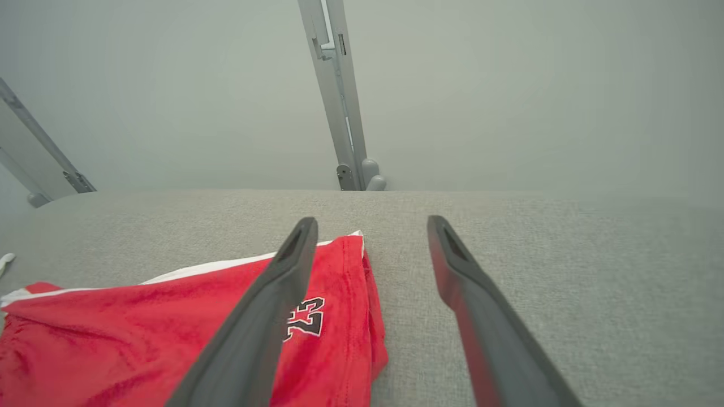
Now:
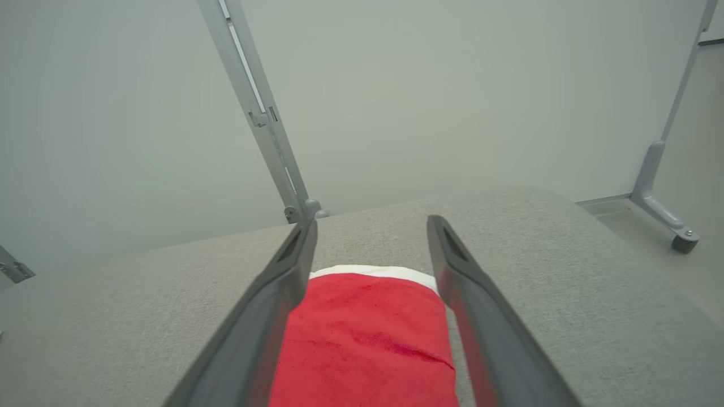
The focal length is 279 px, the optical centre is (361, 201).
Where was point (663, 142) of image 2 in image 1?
out of view
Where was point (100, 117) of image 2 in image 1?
[150, 27]
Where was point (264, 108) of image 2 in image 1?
[333, 35]
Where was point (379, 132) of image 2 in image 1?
[477, 88]
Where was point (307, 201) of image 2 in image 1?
[365, 161]
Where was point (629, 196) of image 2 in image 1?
out of view
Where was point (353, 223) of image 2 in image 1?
[427, 211]
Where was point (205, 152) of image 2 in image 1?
[258, 85]
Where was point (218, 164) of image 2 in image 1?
[271, 101]
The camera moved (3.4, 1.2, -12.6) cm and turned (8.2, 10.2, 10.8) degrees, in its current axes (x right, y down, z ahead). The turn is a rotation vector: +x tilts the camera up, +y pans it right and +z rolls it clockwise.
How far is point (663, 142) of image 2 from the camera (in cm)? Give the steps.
In image 1: out of view, so can't triangulate
Estimated depth ≈ 70.2 cm
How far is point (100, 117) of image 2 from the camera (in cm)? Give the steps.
In image 1: (150, 27)
Lens distortion: too large to triangulate
Estimated depth ≈ 59.3 cm
